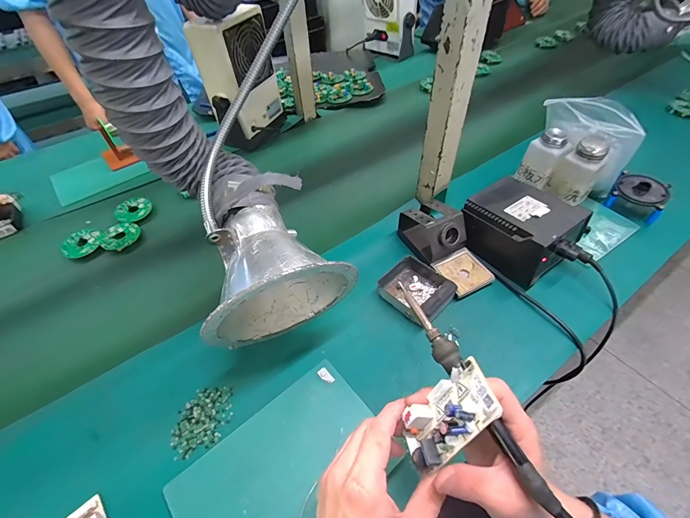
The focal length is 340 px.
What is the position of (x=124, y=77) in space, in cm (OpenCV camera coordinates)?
(-20.8, -17.1, 31.7)

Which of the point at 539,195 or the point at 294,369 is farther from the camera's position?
the point at 539,195

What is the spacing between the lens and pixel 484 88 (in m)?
1.029

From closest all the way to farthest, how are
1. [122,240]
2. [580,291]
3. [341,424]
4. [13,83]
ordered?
[341,424]
[580,291]
[122,240]
[13,83]

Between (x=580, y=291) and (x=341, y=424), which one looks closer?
(x=341, y=424)

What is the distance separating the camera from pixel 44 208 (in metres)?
0.673

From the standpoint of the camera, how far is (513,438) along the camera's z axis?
25.5 centimetres

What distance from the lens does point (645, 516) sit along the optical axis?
0.968 ft

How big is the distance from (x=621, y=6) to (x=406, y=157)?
24.72 inches

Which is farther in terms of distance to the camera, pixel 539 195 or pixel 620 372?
pixel 620 372

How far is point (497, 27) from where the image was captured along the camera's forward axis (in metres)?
1.091

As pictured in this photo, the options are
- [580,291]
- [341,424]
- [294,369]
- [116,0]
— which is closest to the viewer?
[116,0]

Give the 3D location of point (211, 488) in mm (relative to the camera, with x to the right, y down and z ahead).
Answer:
(-141, 242, 354)

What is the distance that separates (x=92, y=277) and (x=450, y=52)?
0.652 metres

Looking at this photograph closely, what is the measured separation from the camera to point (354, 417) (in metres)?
0.392

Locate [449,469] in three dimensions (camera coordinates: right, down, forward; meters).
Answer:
(0.073, 0.148, 0.237)

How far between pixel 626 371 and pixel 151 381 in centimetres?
135.2

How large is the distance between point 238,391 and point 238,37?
2.091 feet

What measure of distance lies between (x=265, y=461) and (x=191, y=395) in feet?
0.427

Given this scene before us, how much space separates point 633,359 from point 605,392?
0.546 ft

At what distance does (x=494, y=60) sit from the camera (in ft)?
3.408

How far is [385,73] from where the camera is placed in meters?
1.004

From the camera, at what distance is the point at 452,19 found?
0.402 m
